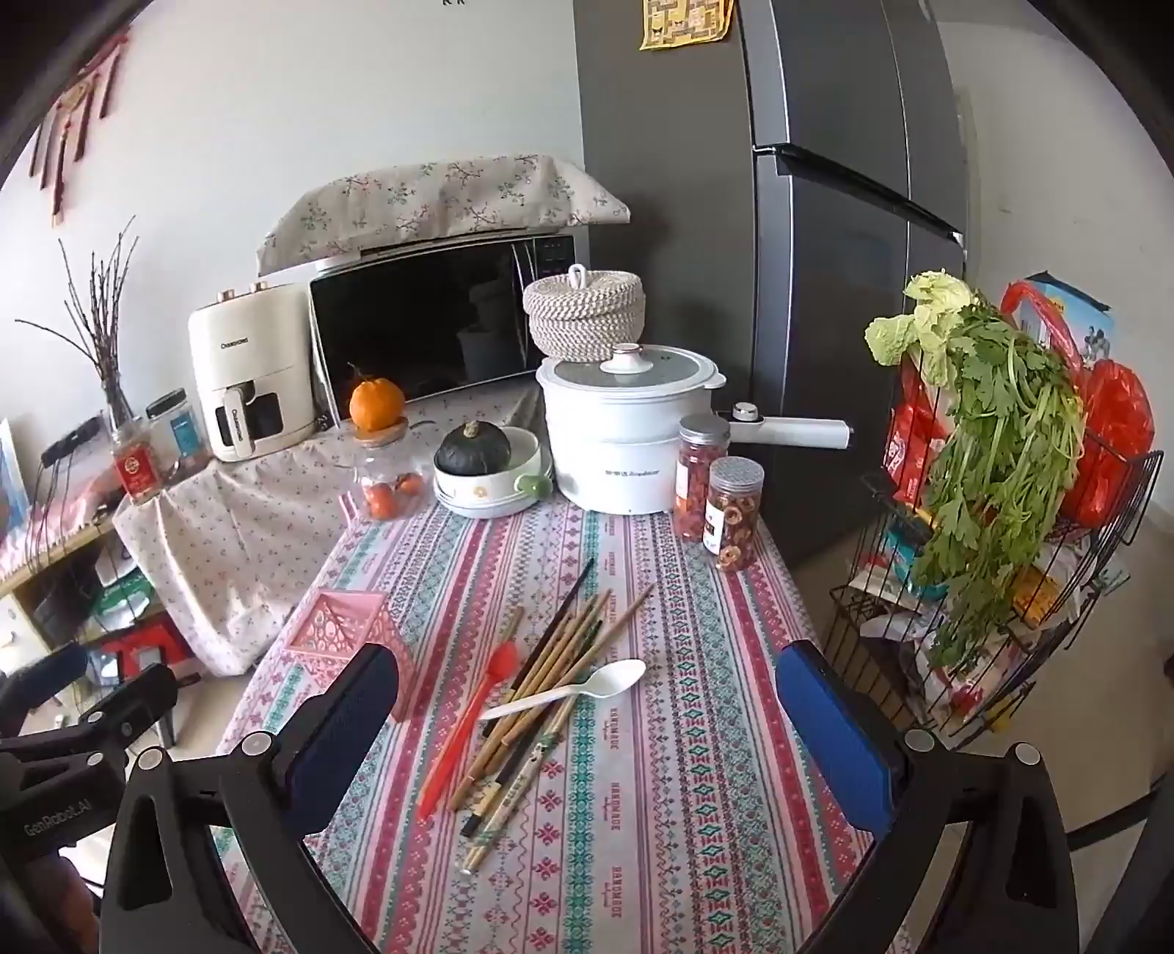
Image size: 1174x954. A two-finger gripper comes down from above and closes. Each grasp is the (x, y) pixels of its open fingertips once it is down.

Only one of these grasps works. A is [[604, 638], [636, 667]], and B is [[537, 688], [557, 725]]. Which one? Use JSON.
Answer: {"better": "B", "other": "finger_hits_object"}

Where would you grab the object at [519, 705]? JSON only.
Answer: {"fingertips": [[521, 695], [550, 721]]}

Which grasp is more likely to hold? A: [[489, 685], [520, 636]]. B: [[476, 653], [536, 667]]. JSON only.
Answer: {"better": "B", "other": "slips"}

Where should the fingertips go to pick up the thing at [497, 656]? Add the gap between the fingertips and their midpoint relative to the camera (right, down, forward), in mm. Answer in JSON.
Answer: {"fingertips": [[483, 656], [527, 666]], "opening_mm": 46, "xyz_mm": [-79, 135, 402]}

